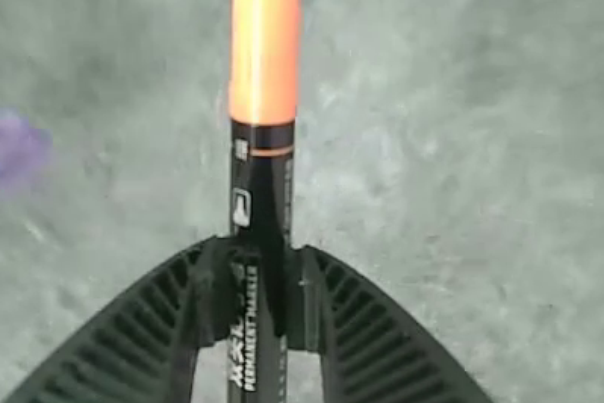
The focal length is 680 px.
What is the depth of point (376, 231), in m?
0.235
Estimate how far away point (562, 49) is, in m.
0.220
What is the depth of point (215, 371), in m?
0.246
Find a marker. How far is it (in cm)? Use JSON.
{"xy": [264, 91], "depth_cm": 12.0}
